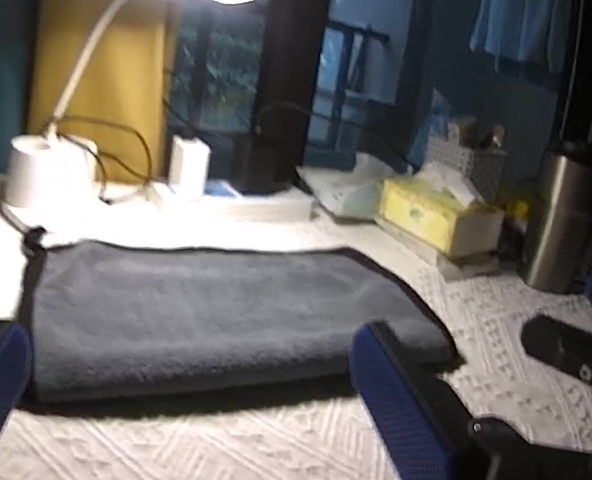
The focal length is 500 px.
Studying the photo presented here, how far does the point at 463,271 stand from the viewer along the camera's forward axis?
0.523 m

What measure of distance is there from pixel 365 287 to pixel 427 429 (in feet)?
1.098

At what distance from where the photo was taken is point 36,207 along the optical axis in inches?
16.54

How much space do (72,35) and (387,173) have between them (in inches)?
16.82

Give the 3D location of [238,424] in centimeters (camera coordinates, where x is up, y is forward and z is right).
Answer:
(-10.1, 25.6, -2.8)

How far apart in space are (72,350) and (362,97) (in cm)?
246.0

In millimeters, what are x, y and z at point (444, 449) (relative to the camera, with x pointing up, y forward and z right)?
(-36, 77, 27)

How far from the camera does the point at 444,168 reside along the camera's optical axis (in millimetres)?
559

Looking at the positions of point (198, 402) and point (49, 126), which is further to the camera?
point (49, 126)

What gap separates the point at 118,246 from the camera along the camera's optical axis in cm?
40.3

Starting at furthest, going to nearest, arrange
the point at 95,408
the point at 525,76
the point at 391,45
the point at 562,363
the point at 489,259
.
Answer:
the point at 391,45 → the point at 525,76 → the point at 489,259 → the point at 95,408 → the point at 562,363

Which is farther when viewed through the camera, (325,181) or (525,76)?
(525,76)

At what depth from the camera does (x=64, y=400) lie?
231mm

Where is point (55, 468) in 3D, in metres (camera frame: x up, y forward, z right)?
(-0.108, 0.189, -0.103)

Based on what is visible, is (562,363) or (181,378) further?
(181,378)

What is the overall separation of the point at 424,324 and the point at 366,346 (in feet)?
0.882

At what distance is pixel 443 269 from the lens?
51.8cm

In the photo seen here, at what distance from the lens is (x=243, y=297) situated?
0.368 meters

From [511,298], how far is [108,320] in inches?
15.82

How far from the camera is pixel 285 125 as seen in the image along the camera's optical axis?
72.4cm

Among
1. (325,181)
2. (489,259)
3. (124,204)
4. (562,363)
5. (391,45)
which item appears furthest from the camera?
(391,45)

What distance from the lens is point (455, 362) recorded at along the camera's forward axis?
36.2 centimetres

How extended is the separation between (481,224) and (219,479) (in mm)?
410
